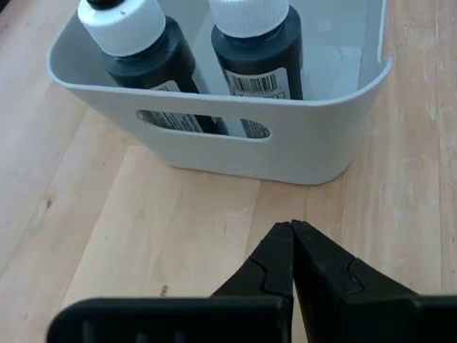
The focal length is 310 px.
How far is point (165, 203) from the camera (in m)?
0.181
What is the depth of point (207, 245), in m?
0.166
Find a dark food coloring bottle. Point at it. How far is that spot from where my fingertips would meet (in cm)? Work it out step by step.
Where the fingertips would meet: at (288, 229), depth ≈ 11.0 cm
Dark food coloring bottle: at (255, 37), depth ≈ 10.6 cm
Forward = object depth - fingertip depth = 10.6 - 11.0 = -0.4 cm
Right of the fingertips ≈ -1.1 cm
Down from the fingertips ≈ -6.6 cm
Straight-line distance = sqrt(forward^2 + right^2 + down^2) = sqrt((-0.4)^2 + (-1.1)^2 + (-6.6)^2) = 6.7 cm
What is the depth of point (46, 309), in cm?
16.5
